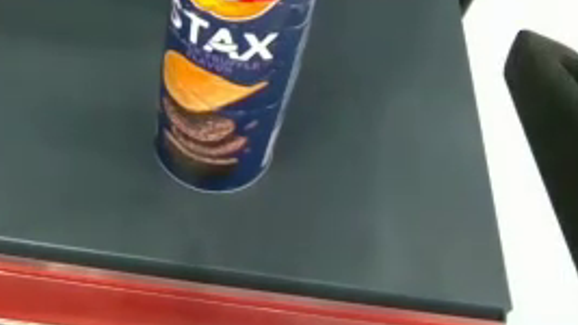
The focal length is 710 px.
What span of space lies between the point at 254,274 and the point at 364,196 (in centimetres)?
7.7

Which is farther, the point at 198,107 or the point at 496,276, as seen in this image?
the point at 496,276

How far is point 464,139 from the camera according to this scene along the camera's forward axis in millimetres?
426

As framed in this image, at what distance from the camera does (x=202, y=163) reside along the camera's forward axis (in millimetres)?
350

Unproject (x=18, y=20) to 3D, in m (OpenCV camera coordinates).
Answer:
(-0.166, -0.086, 0.415)

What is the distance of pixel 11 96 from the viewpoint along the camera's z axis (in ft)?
1.26

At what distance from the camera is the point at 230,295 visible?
0.36m

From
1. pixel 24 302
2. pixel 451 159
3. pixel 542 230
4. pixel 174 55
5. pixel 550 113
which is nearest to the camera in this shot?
pixel 550 113

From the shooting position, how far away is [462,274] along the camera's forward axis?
381 mm

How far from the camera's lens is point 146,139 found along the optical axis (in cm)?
38.7

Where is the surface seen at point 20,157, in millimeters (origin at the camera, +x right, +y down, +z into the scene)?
(-142, -2, 365)

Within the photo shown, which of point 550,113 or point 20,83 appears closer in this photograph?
point 550,113

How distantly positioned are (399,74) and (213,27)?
0.20 metres

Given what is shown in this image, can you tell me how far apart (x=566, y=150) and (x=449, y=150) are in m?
0.31

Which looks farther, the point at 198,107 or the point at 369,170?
the point at 369,170

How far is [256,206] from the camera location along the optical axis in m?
0.38

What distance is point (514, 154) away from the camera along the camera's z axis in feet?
5.39

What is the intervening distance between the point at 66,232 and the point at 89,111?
75 mm

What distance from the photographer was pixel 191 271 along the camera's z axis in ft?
1.16

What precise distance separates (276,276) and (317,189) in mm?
56

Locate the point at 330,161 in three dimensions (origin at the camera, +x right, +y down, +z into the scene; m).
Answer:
(0.022, -0.001, 0.402)

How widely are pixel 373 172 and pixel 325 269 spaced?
66 mm

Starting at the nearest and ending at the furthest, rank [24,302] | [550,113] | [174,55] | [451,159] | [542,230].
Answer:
[550,113] → [174,55] → [24,302] → [451,159] → [542,230]
